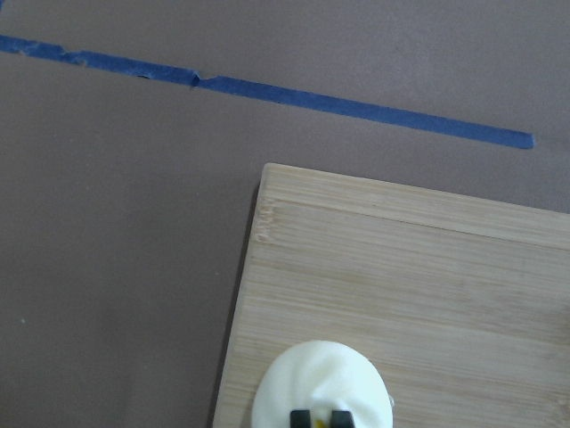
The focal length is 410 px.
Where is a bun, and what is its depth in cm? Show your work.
Pixel: (325, 384)
Edge pixels: (260, 383), (384, 383)
Apparent span = 384 − 260 = 124 px
Physical span ≈ 5.4 cm
Depth = focal length × physical span ÷ apparent span = 410 × 5.4 ÷ 124 = 17.9 cm
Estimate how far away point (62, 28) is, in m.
0.241
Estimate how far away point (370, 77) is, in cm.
24.2
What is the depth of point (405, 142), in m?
0.234
